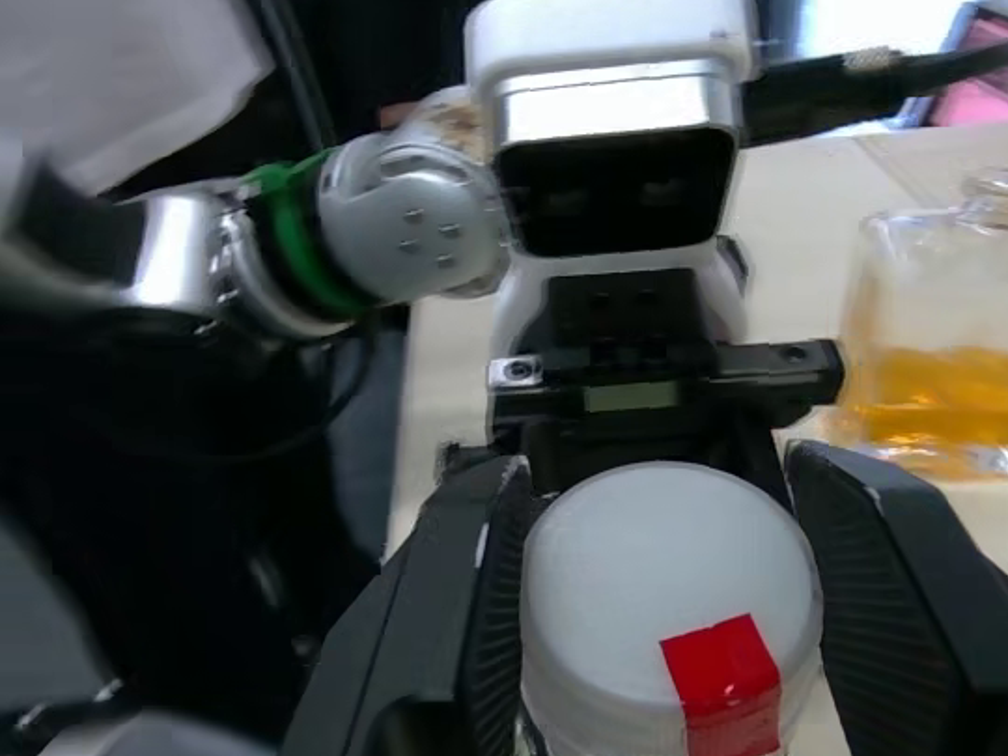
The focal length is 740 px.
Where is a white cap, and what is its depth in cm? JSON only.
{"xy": [650, 555], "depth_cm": 8.6}
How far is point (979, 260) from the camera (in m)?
0.30
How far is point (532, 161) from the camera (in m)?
0.11
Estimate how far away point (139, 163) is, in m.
0.51
